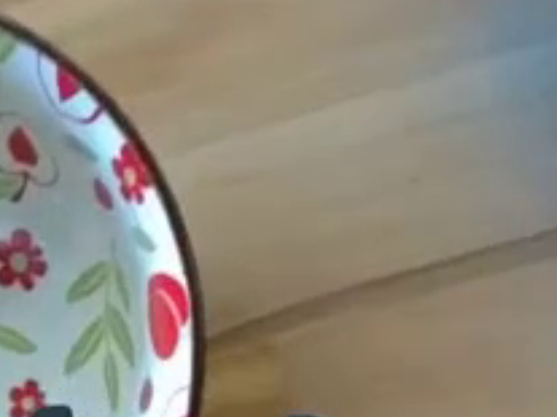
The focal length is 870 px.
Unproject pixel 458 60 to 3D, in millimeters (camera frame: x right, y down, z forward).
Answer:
(36, -30, 197)

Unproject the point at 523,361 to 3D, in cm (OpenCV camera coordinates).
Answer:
(4.9, 3.2, 19.0)

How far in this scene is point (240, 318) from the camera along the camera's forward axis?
191 millimetres

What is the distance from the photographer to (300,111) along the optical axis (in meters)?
0.20

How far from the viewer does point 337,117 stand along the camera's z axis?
7.71 inches

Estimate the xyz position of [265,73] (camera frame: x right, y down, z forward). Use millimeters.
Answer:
(-4, -29, 197)

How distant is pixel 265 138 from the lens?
0.20 meters

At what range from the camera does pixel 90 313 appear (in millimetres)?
177

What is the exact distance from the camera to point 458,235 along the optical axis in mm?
193

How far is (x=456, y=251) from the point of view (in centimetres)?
19.3

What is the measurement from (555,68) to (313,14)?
5.1cm

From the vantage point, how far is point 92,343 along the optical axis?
17.7cm

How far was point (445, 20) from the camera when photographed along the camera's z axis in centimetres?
19.8
